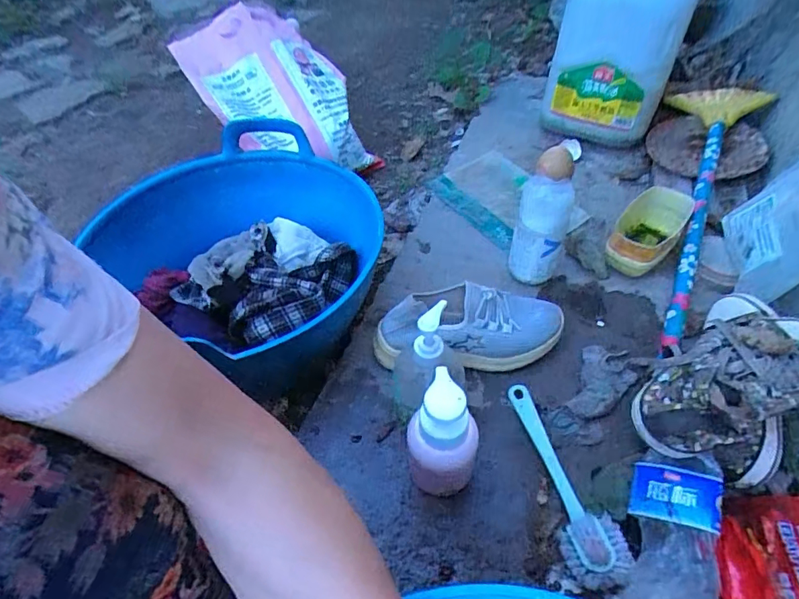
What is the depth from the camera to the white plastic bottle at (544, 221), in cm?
61.5
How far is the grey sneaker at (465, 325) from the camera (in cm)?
58.8
